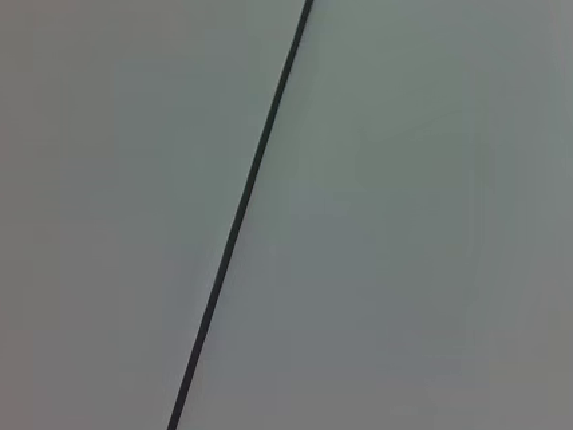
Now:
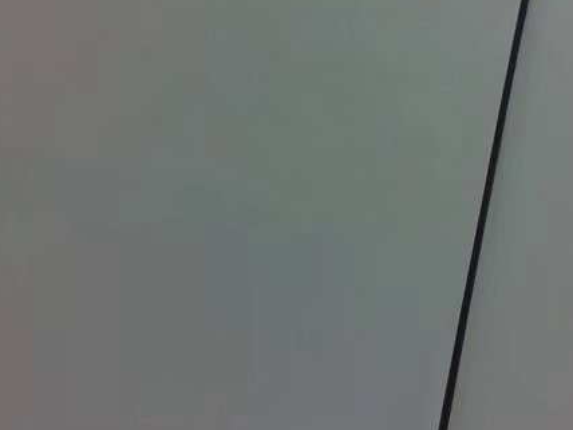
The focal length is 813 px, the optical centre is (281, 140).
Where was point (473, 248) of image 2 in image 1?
[276, 91]
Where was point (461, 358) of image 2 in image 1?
[253, 191]
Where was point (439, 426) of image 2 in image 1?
[225, 251]
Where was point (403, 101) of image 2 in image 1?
out of view
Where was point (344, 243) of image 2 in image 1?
[151, 77]
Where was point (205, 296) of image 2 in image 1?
[2, 118]
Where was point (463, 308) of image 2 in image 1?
[261, 146]
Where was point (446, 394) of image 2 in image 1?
[235, 223]
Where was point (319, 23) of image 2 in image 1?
out of view
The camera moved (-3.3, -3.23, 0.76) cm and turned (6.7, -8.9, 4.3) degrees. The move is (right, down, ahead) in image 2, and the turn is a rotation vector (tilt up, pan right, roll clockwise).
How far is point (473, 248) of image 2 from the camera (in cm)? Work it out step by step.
Match in image 1: (276, 91)
Lens distortion: small
Without the rotation = (276, 91) rotated by (-6.7, 8.9, -4.3) degrees = (403, 182)
Shift in x = 403 − 473 = -70 px
Pixels from centre = 403 − 281 = 122 px
Depth = (focal length × move right − pixels from centre × move ahead) / shift = (813 × (-3.3) − 122 × 0.76) / (-70) = (-2682.9 − 92.72) / (-70) = -2775.62 / (-70) = 39.7 cm
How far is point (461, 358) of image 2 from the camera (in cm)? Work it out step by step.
Match in image 1: (253, 191)
Lens distortion: small
Without the rotation = (253, 191) rotated by (-6.7, 8.9, -4.3) degrees = (388, 286)
Shift in x = 388 − 461 = -73 px
Pixels from centre = 388 − 281 = 107 px
Depth = (focal length × move right − pixels from centre × move ahead) / shift = (813 × (-3.3) − 107 × 0.76) / (-73) = (-2682.9 − 81.32) / (-73) = -2764.22 / (-73) = 37.9 cm
